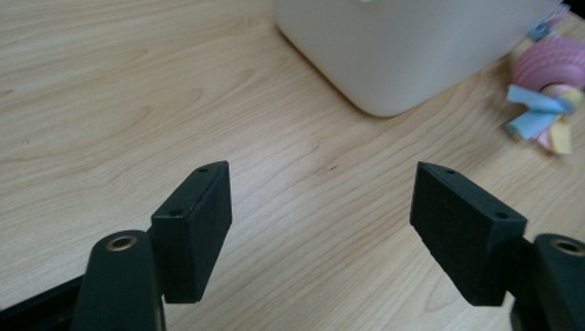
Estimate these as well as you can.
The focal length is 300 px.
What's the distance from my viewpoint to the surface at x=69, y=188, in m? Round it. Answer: 0.19 m.
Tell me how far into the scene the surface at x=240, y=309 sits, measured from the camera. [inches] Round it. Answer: 7 in.
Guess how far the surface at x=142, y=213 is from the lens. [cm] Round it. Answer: 18 cm.
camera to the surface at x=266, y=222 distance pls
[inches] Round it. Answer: 8 in.
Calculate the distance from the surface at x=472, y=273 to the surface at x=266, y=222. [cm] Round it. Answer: 14 cm.
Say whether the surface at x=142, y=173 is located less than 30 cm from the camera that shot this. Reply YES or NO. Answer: YES.
